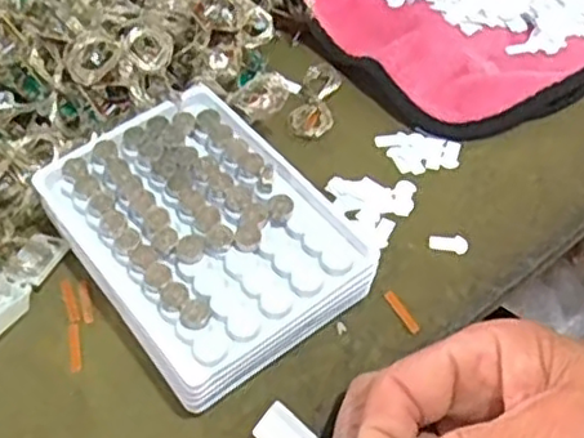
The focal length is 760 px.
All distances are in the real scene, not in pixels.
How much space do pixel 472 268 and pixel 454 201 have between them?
0.124 feet

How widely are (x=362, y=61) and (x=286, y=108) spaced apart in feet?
0.165

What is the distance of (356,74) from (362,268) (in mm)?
143

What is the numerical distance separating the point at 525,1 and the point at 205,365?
0.286 meters

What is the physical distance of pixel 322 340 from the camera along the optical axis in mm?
326

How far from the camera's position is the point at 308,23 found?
1.392ft

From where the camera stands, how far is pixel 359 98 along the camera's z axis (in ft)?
1.344

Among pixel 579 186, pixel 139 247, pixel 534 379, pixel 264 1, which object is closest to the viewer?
pixel 534 379

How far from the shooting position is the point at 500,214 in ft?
1.195

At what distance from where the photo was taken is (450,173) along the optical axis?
0.379m

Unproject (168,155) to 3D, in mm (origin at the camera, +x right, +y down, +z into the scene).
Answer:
(-56, -29, 344)

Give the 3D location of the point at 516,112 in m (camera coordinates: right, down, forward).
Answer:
(0.115, -0.055, 0.395)

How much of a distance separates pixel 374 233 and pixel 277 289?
0.228 feet

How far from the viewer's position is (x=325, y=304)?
30.7 centimetres

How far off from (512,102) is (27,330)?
0.260 metres

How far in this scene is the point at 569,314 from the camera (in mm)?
994

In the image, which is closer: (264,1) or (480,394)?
(480,394)

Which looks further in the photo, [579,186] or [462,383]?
[579,186]

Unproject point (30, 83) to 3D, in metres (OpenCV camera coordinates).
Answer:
(-0.126, -0.066, 0.367)

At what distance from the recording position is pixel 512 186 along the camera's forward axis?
0.374 metres

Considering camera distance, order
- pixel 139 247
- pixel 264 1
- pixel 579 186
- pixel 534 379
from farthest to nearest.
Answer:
pixel 264 1
pixel 579 186
pixel 139 247
pixel 534 379

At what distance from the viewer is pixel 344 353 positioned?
1.056 ft

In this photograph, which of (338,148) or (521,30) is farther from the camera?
(521,30)
